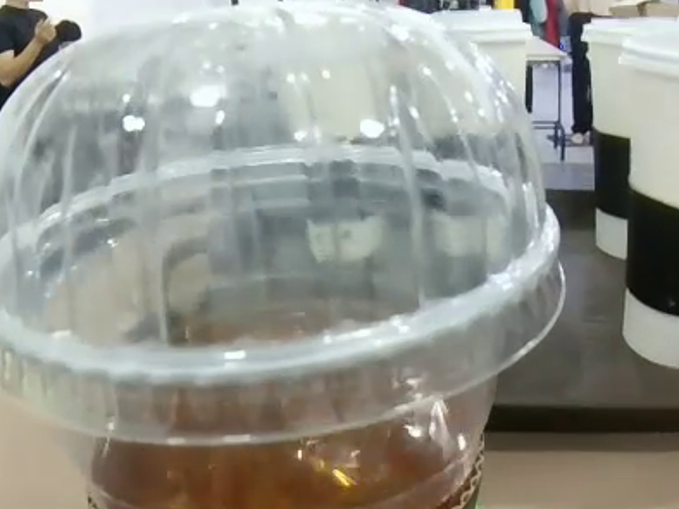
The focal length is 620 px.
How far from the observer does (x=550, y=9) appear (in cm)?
353.5

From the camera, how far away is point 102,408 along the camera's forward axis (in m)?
0.071

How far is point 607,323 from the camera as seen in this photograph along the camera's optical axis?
1.170 ft

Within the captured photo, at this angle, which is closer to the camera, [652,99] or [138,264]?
[138,264]

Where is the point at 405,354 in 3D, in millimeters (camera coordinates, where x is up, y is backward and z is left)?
(-12, -73, -8)

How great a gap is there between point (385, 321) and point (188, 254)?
0.083 feet

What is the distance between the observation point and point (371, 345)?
7.2cm

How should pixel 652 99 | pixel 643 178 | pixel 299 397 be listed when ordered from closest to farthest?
pixel 299 397, pixel 652 99, pixel 643 178

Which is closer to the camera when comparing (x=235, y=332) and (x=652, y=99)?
(x=235, y=332)

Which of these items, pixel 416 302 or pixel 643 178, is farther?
pixel 643 178

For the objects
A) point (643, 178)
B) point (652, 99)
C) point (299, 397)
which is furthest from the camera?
point (643, 178)

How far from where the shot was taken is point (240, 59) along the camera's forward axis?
79 millimetres

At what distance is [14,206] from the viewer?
7.8 cm

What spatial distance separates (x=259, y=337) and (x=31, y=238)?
0.034 metres

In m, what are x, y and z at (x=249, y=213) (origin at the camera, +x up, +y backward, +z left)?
(0.005, -0.076, 0.011)

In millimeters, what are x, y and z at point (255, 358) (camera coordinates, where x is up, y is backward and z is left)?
(-12, -71, 10)

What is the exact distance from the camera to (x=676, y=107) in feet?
0.811

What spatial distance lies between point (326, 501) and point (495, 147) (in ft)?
0.177

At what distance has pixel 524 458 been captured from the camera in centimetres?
26.4

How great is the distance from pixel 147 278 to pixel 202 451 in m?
0.024

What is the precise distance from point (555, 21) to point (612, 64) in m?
3.663

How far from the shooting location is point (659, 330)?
29.8 centimetres

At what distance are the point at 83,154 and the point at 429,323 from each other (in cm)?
5.0
